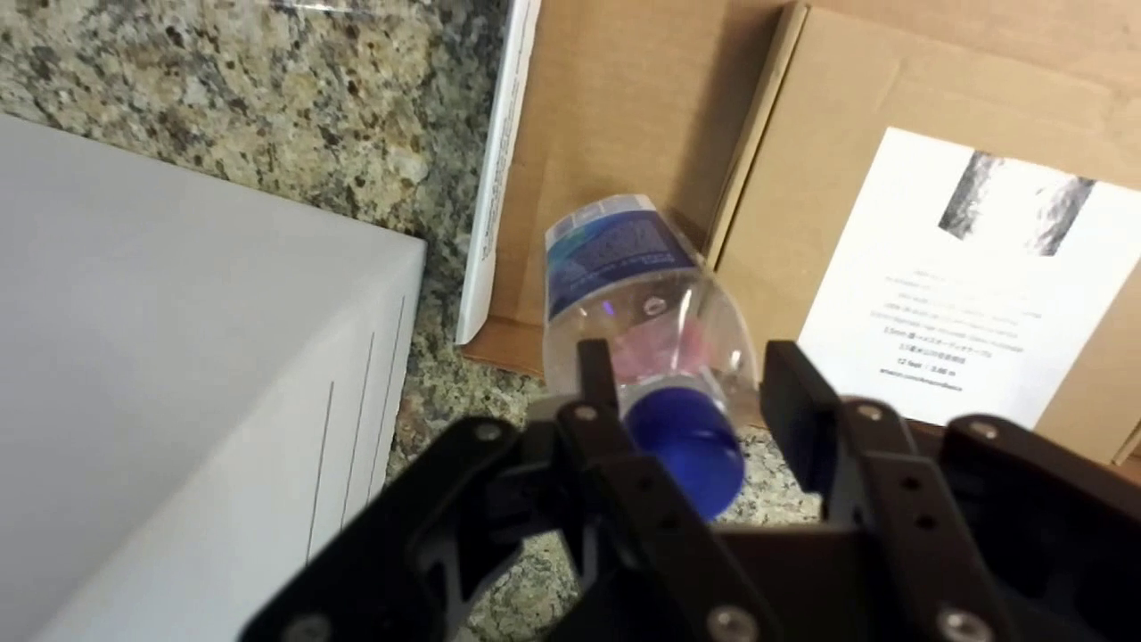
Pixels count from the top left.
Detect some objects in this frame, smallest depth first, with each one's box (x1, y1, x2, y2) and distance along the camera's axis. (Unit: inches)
1. white box: [0, 116, 424, 642]; 6.9 in
2. brown cardboard box: [709, 6, 1141, 462]; 10.7 in
3. brown cardboard box: [463, 0, 1141, 374]; 11.5 in

